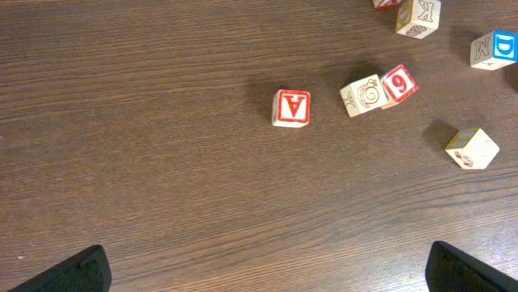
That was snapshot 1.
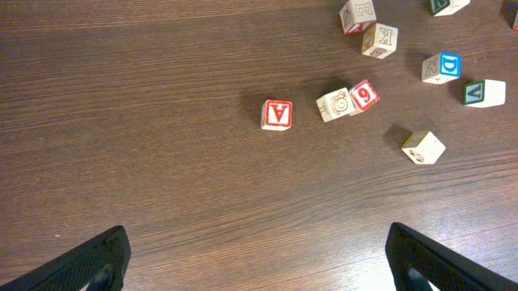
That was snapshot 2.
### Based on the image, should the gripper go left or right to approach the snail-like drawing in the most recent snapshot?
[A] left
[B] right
[B]

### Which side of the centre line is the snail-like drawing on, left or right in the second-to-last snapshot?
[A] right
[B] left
[A]

